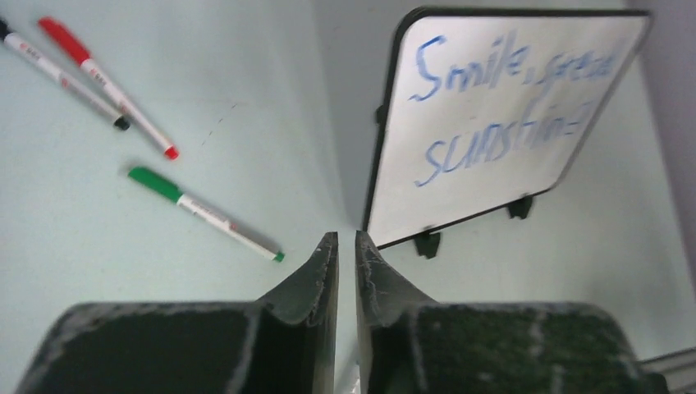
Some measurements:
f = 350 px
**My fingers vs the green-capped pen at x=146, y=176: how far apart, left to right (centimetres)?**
Left: 16.1 cm

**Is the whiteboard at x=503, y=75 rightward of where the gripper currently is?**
Yes

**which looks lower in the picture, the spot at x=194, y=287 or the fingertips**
The spot at x=194, y=287

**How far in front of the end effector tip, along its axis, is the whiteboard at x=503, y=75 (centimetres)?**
17.2 cm

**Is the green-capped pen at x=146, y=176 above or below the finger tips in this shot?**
Above

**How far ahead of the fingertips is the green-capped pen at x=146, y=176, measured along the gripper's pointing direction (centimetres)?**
11.2 cm

